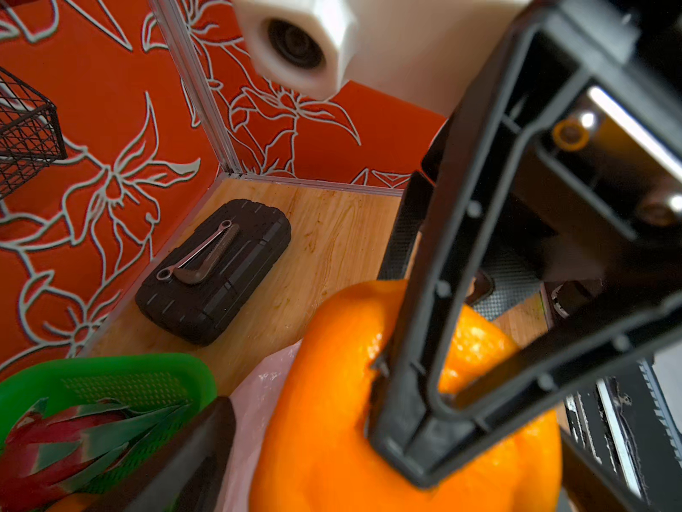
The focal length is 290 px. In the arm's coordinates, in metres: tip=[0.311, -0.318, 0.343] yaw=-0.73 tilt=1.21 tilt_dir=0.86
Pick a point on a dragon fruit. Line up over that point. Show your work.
Dragon fruit: pixel (61, 449)
Spot straight below the gripper: (384, 496)
Offset right in the picture ≈ -0.329 m
Offset up in the picture ≈ 0.036 m
Picture right, in the arm's axes = (cos(yaw), sin(yaw)) = (cos(-0.73), sin(-0.73)) = (0.745, -0.667)
Picture up, in the arm's axes = (-sin(yaw), cos(yaw)) = (0.667, 0.745)
Move = offset right × picture right + offset up × picture up = -0.329 × (0.745, -0.667) + 0.036 × (0.667, 0.745) = (-0.221, 0.246) m
Target = tip + move = (0.311, -0.318) + (-0.221, 0.246) = (0.090, -0.072) m
Distance to move = √((-0.221)² + 0.246²) = 0.331 m
Already lined up (within 0.02 m)? 0.331 ≥ 0.02, so no
